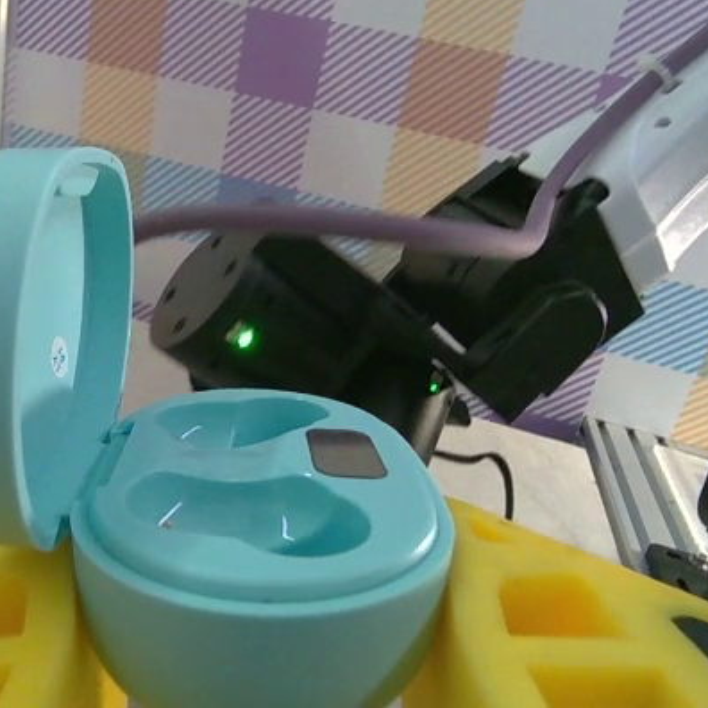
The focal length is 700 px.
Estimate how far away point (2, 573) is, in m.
0.066
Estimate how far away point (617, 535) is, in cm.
55.4
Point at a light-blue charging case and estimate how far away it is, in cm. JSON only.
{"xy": [251, 578], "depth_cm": 5.6}
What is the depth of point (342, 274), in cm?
24.2
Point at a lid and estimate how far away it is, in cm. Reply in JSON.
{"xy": [24, 278], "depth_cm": 5.3}
